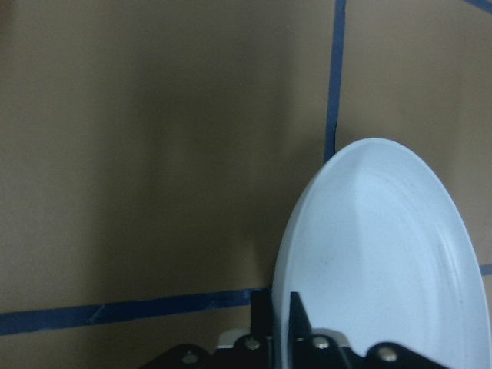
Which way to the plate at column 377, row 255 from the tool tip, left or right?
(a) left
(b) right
b
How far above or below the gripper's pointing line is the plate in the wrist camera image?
up by 0.4cm
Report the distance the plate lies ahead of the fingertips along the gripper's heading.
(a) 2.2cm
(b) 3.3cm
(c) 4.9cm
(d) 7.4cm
d
